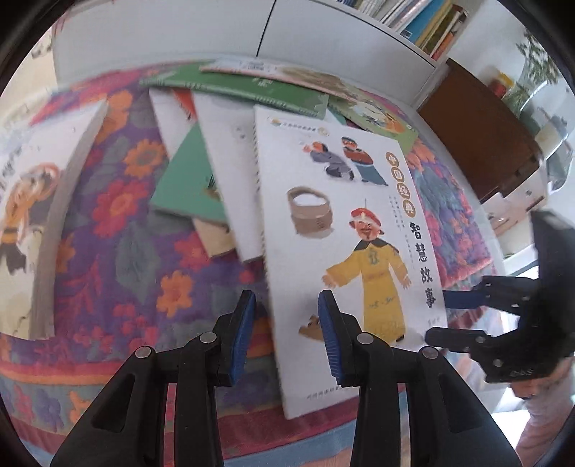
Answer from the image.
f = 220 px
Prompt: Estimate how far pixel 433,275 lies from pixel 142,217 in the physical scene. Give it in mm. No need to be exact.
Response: 248 millimetres

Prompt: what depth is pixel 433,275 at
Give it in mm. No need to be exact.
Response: 172 millimetres

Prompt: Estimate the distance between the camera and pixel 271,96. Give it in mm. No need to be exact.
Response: 195 millimetres

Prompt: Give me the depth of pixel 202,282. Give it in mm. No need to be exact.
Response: 125 millimetres

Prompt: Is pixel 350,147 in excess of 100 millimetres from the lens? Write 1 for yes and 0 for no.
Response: 1

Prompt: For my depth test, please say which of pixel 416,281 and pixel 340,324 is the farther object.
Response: Pixel 416,281

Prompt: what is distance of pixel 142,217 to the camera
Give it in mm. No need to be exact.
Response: 129 millimetres

